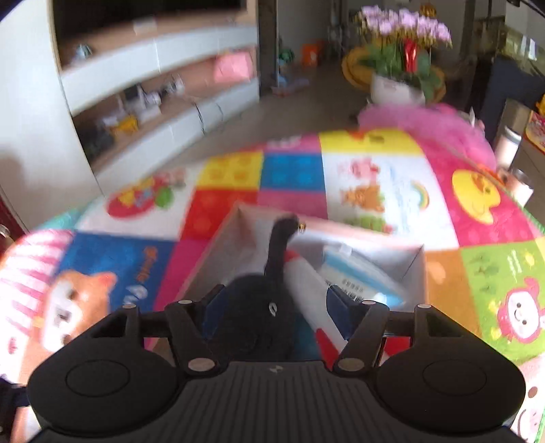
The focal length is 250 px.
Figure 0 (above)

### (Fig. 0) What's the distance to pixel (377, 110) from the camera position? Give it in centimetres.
65.5

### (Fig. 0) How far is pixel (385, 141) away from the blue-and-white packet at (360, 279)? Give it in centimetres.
34.1

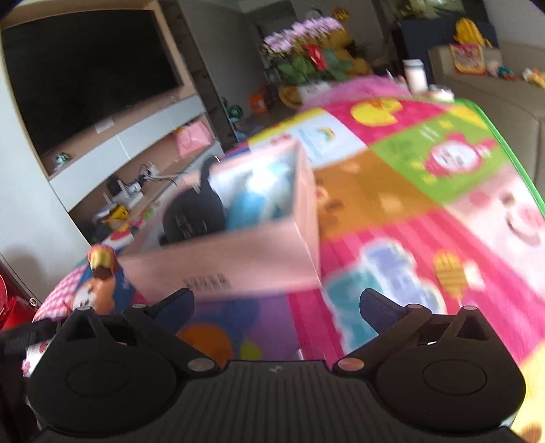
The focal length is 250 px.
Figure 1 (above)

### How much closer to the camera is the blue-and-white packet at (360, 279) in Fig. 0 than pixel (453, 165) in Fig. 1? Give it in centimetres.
7.4

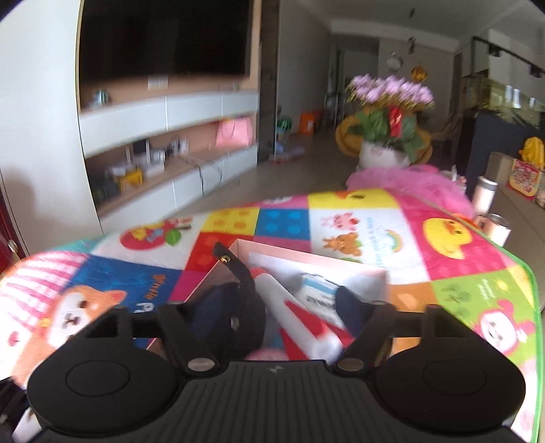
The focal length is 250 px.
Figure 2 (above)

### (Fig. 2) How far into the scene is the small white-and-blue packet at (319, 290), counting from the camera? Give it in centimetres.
27.4

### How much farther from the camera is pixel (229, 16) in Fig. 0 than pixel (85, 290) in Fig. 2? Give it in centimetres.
119.1

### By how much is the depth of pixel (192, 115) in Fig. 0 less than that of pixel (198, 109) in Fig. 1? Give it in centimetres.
68.9

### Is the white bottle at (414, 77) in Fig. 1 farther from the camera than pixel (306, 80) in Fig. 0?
Nope

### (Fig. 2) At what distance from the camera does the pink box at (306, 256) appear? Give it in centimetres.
30.4

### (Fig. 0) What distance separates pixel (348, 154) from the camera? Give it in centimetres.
42.0

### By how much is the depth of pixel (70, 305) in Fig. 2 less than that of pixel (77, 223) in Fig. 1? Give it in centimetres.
86.6

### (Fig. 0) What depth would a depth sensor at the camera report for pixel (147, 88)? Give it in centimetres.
135.9

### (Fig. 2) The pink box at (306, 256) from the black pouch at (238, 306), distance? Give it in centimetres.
11.9

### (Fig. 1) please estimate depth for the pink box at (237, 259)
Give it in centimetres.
20.0

